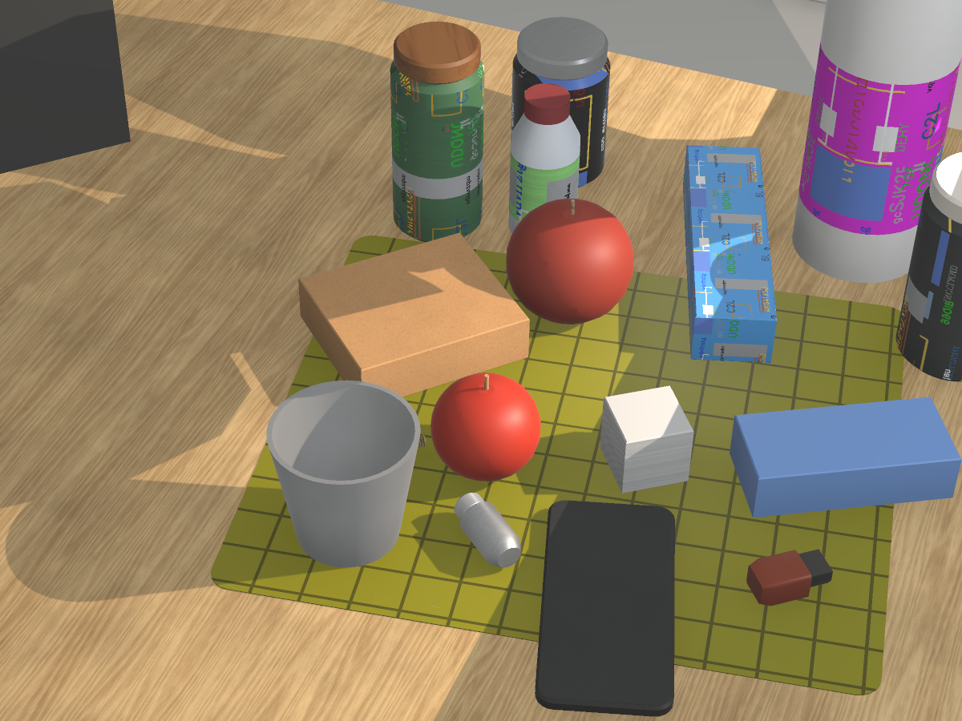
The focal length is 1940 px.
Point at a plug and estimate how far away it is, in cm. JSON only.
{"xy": [487, 530], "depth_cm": 108.3}
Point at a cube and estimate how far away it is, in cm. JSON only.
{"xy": [646, 439], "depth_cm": 111.2}
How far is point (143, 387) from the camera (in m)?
1.20
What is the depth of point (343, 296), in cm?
122.3
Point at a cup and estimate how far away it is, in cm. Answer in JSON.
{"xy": [345, 449], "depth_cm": 111.3}
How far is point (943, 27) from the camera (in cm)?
117.1
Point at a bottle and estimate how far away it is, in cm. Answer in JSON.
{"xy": [543, 152], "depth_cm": 127.1}
